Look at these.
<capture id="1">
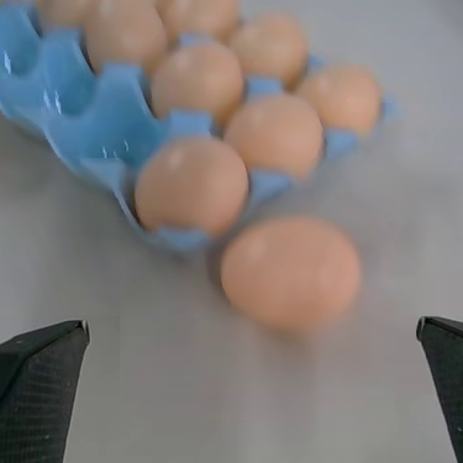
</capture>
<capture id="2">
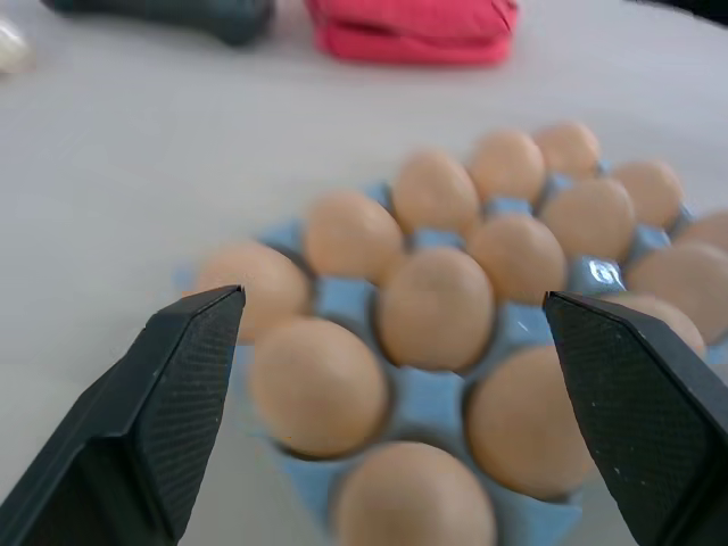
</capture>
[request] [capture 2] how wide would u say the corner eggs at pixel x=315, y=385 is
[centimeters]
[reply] 3.6
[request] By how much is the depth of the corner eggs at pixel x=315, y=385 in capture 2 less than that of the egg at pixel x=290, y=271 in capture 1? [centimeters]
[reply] 7.0
